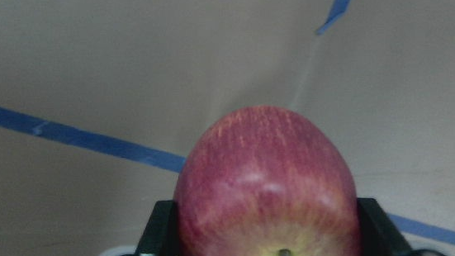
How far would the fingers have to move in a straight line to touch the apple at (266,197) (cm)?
3.4 centimeters
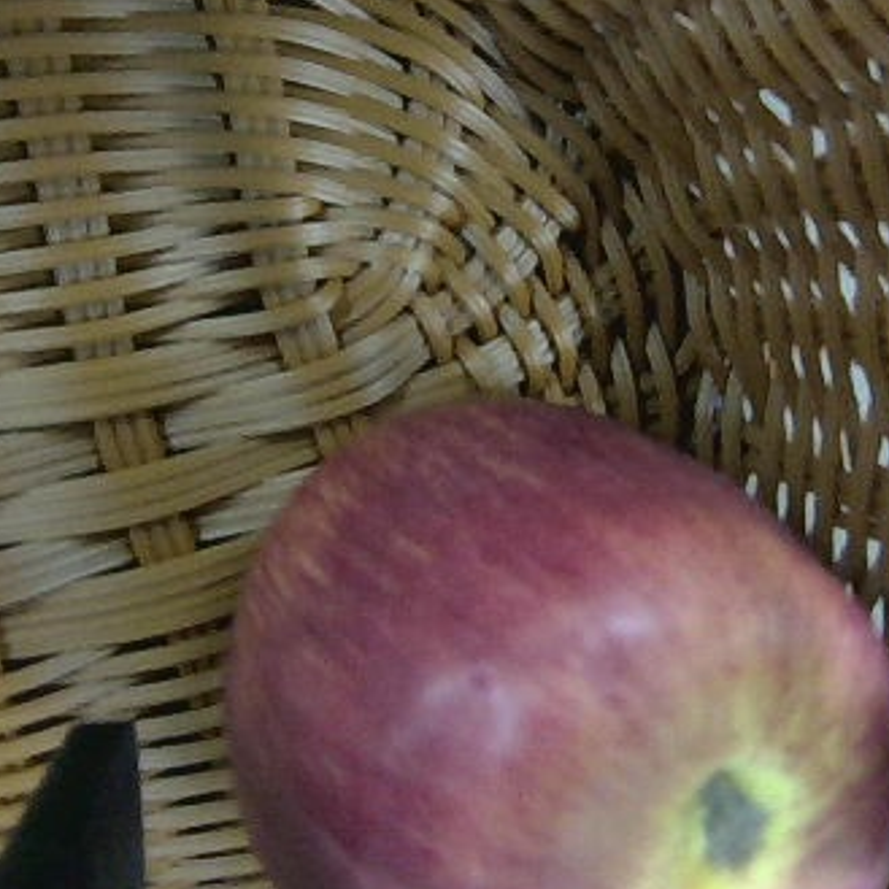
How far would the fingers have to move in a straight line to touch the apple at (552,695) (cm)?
2.0 centimeters
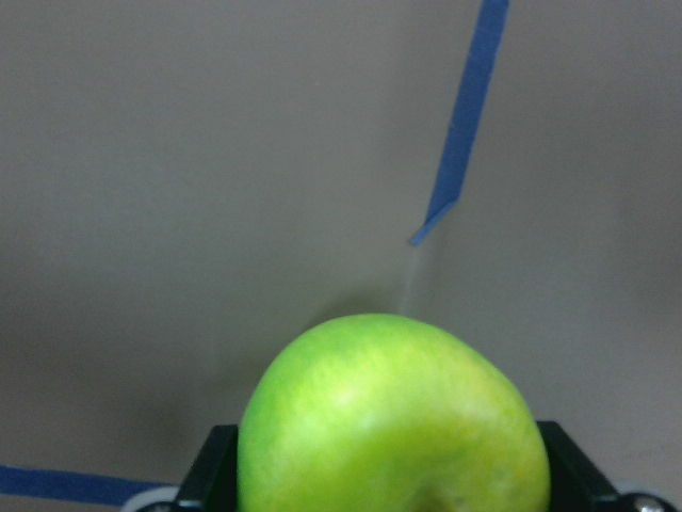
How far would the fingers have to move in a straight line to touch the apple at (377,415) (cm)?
5.5 centimeters
